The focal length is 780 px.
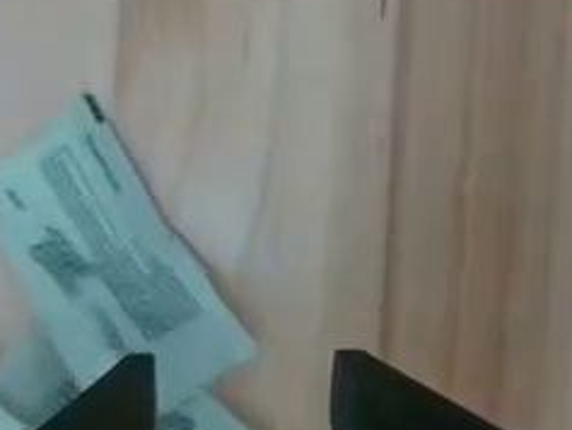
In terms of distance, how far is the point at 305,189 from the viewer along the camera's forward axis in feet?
0.488

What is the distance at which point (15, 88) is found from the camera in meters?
0.153

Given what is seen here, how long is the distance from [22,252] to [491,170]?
3.56 inches

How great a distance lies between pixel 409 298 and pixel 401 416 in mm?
63

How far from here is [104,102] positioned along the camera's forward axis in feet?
0.498

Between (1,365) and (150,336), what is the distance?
0.033m

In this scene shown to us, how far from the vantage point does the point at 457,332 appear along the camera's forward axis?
14.7 cm

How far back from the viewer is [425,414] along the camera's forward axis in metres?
0.085

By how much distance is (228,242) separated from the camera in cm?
15.0

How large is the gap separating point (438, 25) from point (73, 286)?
84mm

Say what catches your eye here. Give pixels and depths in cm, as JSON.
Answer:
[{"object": "uppermost packet", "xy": [109, 281], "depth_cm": 14.9}]

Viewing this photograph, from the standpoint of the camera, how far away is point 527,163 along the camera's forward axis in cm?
14.6

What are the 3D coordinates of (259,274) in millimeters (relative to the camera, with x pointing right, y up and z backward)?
(-5, -11, -149)

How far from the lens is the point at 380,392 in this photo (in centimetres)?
9.1

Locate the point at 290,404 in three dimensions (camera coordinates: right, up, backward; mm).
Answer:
(1, -36, -149)
